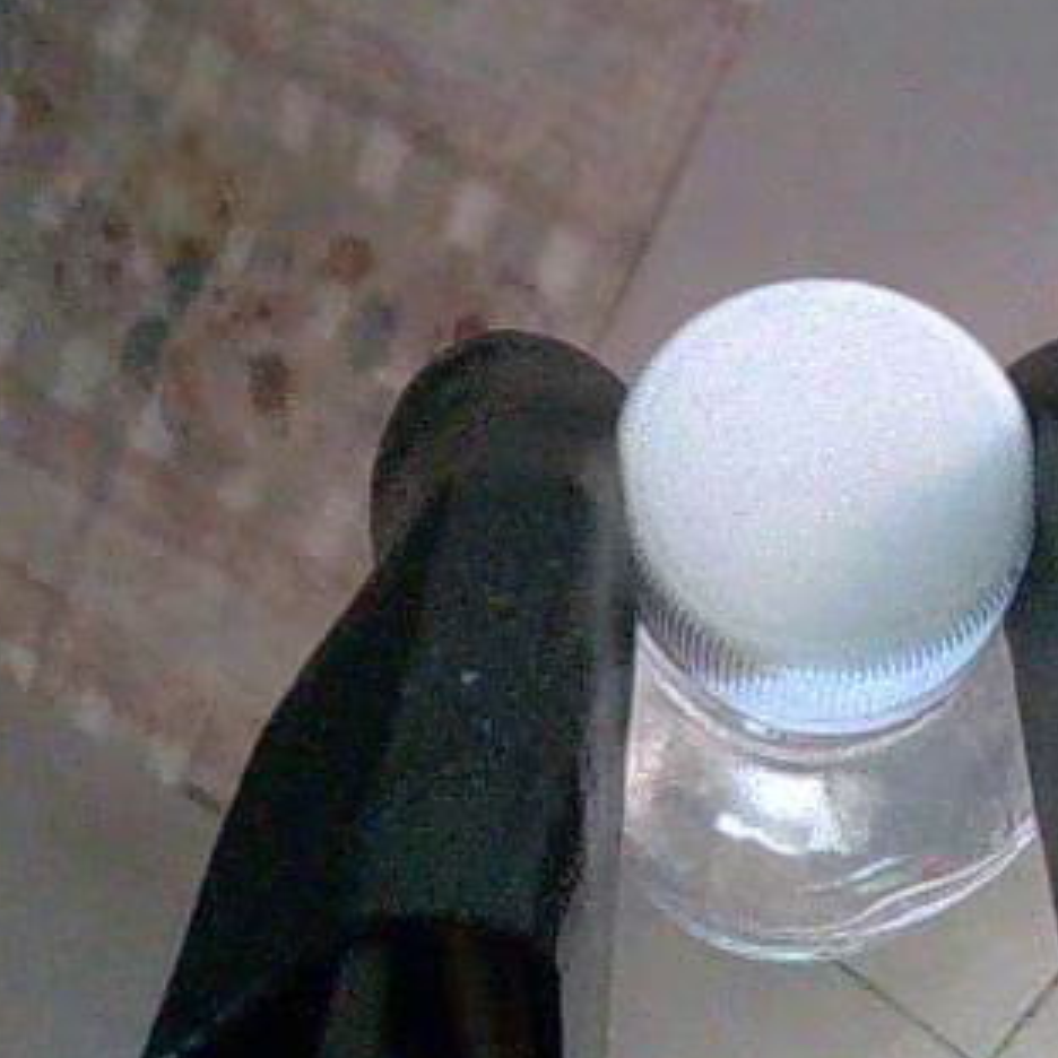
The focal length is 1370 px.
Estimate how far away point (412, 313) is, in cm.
69.0
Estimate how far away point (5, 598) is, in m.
0.754
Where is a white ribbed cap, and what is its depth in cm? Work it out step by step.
Location: (829, 500)
Edges: (827, 283), (827, 730)
Size in pixels = 730 − 283 = 447 px
True size ≈ 2.9 cm
Depth = focal length × true size / size in pixels = 1370 × 2.9 / 447 = 8.9 cm
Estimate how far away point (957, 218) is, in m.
0.632
